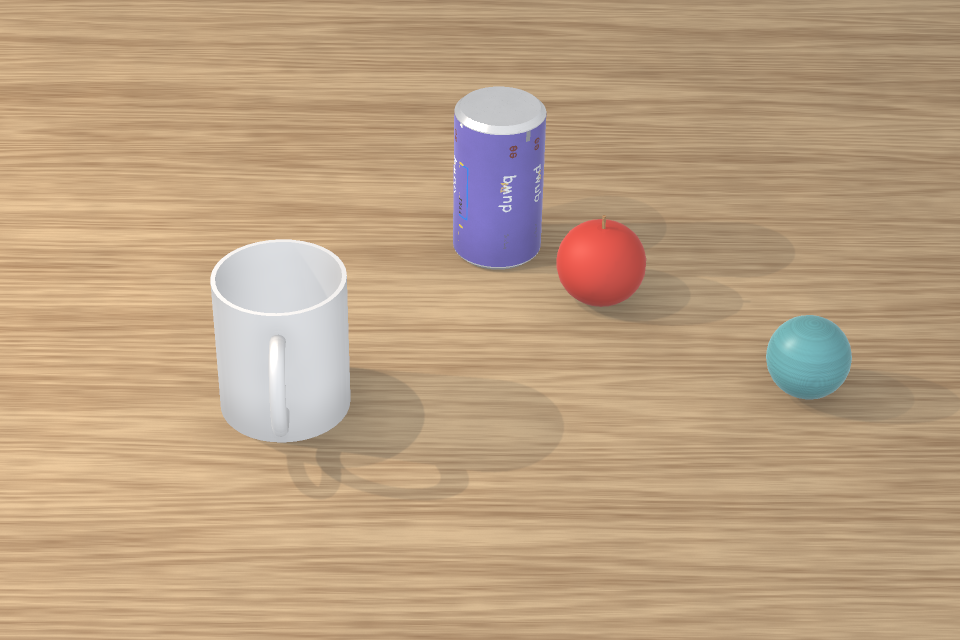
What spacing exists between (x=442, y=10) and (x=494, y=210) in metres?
0.438

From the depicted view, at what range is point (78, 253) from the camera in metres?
1.379

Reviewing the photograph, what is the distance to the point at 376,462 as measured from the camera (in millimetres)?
1189

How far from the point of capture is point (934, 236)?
1.418m

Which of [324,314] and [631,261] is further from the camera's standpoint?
[631,261]

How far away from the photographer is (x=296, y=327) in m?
1.152

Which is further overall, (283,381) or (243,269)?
(243,269)

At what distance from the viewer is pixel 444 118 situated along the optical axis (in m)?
1.554

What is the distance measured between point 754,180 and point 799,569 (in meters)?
0.452

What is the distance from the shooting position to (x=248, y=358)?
1.168 metres

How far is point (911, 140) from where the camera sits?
1537 millimetres

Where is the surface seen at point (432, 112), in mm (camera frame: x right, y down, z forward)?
(-40, -175, 1562)

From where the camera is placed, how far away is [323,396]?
3.920ft

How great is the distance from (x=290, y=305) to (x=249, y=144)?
1.013ft

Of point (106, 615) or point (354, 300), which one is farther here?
point (354, 300)

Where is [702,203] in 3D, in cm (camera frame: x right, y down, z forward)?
(17.5, -9.2, 145.1)

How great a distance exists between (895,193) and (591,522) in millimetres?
473
